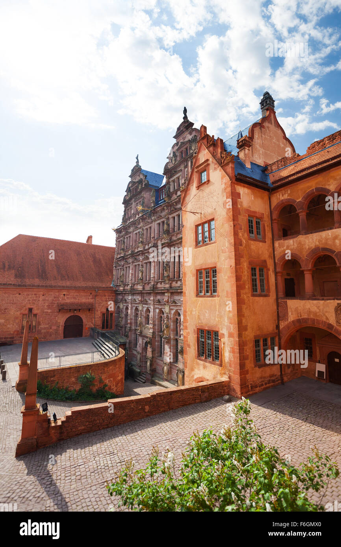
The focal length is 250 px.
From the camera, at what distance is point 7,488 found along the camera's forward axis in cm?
669

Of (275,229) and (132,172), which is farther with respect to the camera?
(132,172)

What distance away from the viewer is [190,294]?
16.4m

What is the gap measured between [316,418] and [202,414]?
4734 millimetres

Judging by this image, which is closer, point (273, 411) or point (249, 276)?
point (273, 411)

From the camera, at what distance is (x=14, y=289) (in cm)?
2884

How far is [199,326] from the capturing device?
15250 mm

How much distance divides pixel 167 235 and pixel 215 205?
899 centimetres

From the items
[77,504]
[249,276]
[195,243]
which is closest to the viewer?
[77,504]

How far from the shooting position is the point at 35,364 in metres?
9.20

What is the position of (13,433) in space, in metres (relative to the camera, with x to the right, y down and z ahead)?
(-6.39, 6.52, 9.95)

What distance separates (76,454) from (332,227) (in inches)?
567

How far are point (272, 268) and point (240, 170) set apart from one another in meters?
6.28

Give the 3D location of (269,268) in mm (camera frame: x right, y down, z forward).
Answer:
(5938, -319, 14695)

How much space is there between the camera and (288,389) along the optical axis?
13625mm

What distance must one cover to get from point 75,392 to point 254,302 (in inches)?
515

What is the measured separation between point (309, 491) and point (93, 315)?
30.9m

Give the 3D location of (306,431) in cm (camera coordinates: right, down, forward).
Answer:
(514, 596, 926)

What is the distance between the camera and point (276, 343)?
1433 centimetres

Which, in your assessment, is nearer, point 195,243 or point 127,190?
point 195,243

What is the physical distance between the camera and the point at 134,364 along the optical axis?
27.8 m

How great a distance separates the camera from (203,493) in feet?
13.6
